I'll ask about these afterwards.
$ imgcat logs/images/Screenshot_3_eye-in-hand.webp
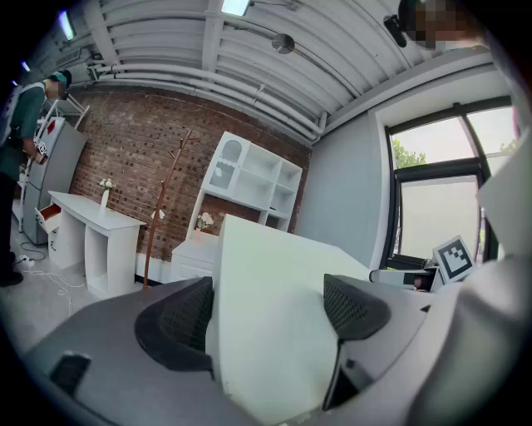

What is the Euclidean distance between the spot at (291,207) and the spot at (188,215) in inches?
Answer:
47.5
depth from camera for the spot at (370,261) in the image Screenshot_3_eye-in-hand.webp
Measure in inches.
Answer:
32.2
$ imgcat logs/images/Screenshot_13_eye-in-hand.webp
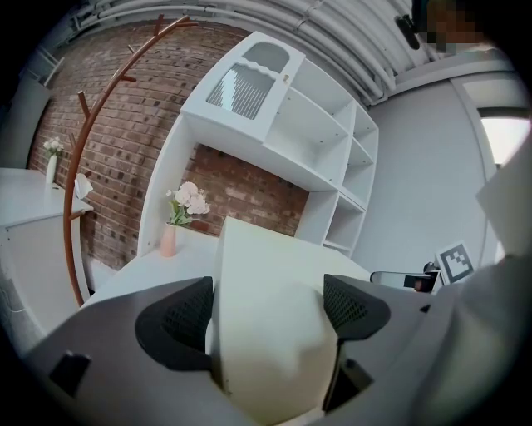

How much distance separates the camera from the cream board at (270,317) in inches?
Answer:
2.3
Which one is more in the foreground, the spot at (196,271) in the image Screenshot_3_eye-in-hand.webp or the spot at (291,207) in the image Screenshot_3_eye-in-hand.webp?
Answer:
spot at (196,271) in the image Screenshot_3_eye-in-hand.webp
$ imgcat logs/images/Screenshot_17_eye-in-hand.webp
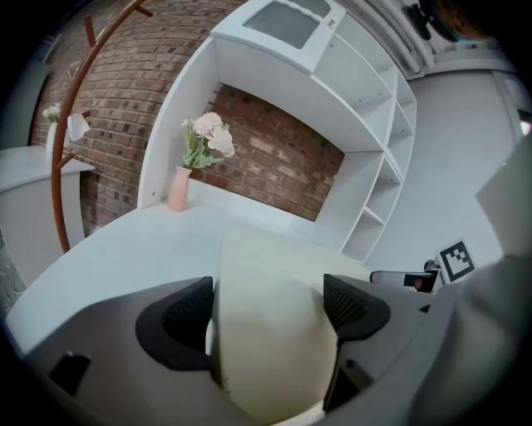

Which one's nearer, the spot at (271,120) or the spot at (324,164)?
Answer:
spot at (271,120)
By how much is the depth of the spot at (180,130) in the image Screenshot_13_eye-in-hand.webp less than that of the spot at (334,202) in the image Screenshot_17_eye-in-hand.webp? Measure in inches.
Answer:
9.8
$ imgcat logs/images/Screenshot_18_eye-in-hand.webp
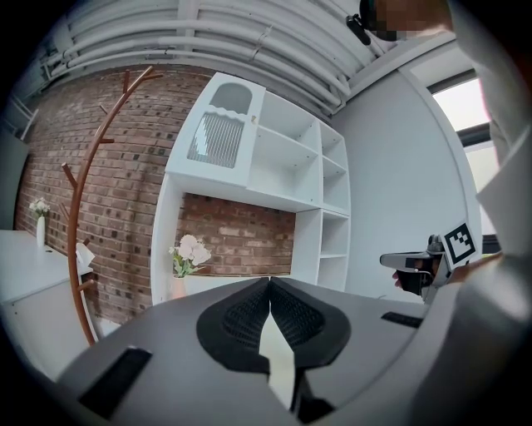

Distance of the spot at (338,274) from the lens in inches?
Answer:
28.7
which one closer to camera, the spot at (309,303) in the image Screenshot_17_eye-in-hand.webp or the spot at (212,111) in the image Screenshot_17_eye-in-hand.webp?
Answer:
spot at (309,303) in the image Screenshot_17_eye-in-hand.webp
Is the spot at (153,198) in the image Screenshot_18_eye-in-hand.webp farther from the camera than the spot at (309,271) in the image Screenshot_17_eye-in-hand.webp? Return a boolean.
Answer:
true
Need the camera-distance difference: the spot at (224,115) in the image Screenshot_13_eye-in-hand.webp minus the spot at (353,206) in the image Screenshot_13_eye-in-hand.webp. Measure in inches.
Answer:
-11.6
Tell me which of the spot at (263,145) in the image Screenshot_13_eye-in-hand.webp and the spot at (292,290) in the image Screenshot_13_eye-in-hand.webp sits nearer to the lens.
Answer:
spot at (292,290) in the image Screenshot_13_eye-in-hand.webp
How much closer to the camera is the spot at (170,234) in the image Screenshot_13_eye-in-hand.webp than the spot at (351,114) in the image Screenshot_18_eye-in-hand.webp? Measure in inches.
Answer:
26.1
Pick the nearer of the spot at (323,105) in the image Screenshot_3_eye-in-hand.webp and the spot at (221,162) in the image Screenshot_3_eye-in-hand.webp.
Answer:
spot at (221,162) in the image Screenshot_3_eye-in-hand.webp
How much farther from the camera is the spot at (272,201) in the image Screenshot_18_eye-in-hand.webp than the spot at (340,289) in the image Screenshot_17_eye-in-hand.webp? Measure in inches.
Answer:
21.5
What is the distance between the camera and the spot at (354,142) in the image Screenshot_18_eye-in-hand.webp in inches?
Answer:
41.6
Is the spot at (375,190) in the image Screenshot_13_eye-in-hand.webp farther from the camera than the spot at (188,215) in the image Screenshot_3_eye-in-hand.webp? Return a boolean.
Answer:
false
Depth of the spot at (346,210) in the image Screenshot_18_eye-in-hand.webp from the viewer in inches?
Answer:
30.0
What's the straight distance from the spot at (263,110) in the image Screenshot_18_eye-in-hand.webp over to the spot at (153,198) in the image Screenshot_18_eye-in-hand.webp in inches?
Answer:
34.2
